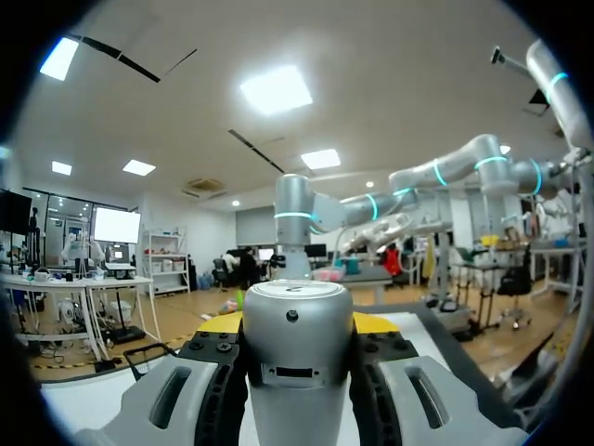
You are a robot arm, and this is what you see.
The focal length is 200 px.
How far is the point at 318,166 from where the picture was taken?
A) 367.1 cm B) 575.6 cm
A

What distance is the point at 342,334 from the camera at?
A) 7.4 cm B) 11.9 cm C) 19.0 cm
A

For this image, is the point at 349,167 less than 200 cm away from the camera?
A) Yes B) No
B

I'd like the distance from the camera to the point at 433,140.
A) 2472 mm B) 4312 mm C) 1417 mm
A

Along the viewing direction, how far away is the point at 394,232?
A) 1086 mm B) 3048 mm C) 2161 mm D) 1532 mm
D

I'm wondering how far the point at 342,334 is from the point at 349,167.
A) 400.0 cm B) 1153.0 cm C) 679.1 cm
A

